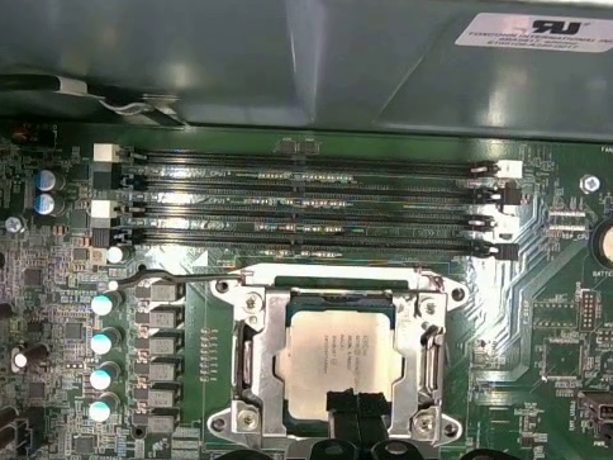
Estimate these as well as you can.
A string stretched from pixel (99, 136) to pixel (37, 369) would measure 9.8 centimetres.
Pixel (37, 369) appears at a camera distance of 20.6 centimetres.
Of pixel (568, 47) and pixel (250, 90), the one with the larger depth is pixel (250, 90).
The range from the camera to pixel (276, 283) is 20.2 centimetres.
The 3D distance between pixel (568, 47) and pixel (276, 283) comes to 13.7 centimetres.
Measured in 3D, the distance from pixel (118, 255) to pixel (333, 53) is 12.7 centimetres.
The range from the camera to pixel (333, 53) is 10.8 centimetres.
